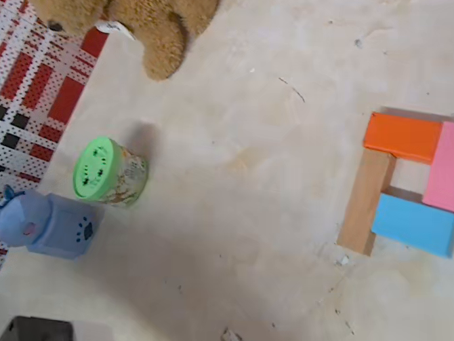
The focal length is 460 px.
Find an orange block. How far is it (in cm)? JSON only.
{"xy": [404, 137], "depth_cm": 35.6}
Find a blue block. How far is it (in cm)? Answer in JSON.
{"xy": [417, 225], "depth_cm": 32.5}
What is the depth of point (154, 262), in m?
0.47
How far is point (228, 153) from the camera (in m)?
0.47
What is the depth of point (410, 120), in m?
0.36
